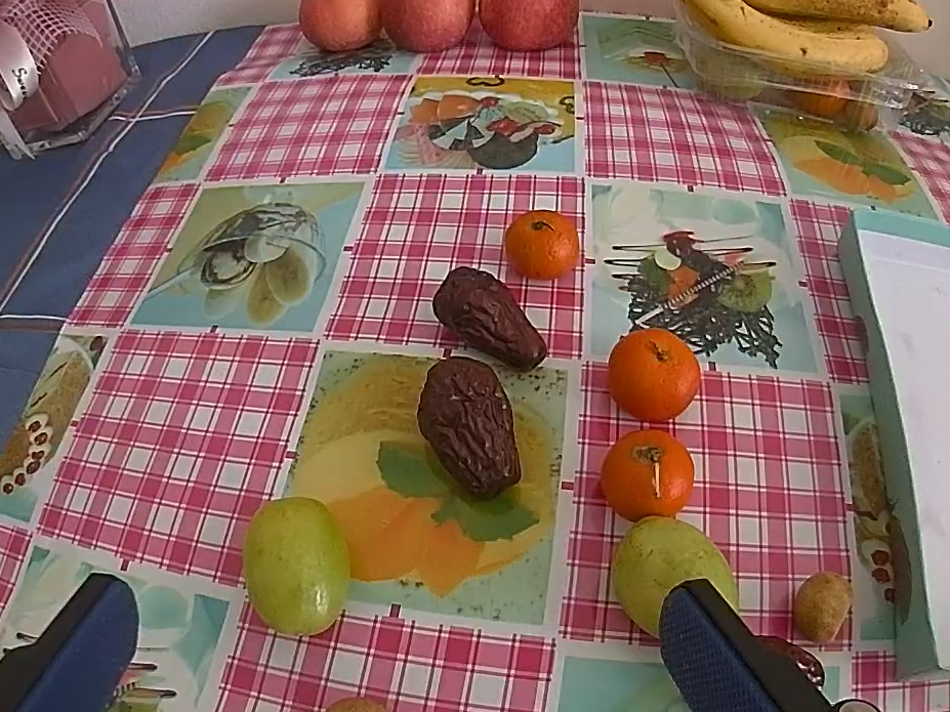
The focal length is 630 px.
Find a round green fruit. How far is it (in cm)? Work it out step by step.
Pixel: (293, 540)
Endpoints: (297, 497), (297, 634)
Apparent size = 634 - 497 = 137 px
Actual size: about 5.0 cm
Distance from the camera = focal length * actual size / apparent size = 630 * 5.0 / 137 = 23.0 cm
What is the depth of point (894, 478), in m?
0.201
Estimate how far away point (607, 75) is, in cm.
40.4
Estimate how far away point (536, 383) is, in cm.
27.5
